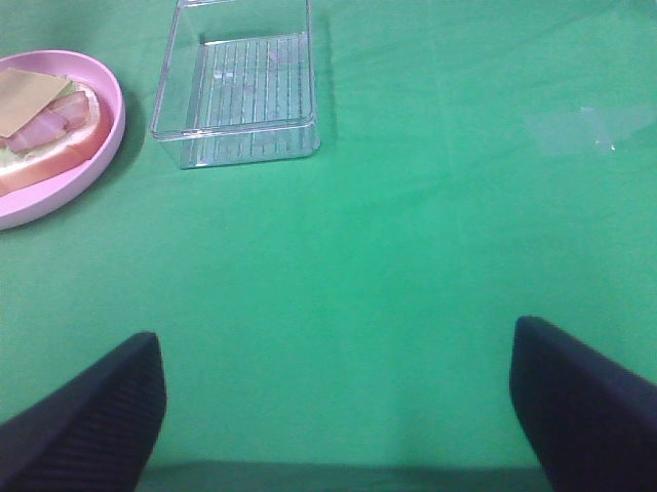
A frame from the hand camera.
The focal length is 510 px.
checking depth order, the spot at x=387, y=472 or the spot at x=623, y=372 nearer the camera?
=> the spot at x=623, y=372
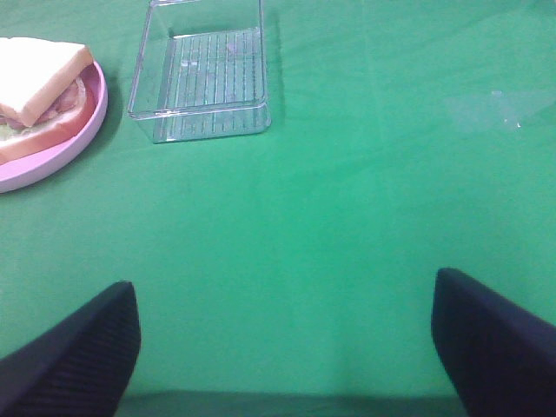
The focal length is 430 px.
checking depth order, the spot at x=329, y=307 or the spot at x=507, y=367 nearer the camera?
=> the spot at x=507, y=367
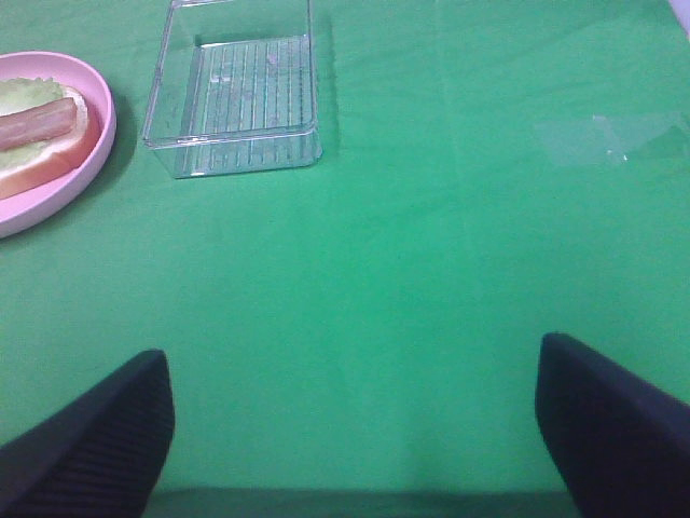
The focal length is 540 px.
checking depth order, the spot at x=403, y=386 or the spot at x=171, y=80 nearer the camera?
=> the spot at x=403, y=386
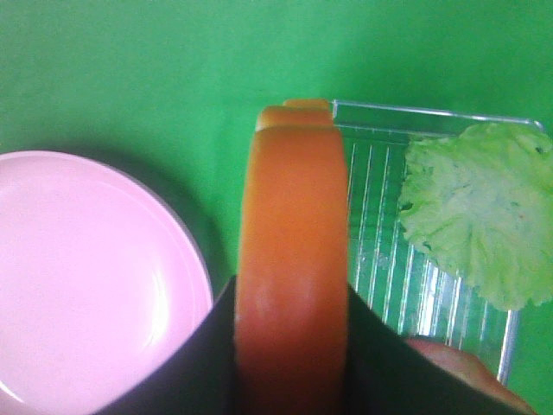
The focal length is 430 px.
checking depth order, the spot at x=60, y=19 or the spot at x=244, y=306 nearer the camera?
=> the spot at x=244, y=306
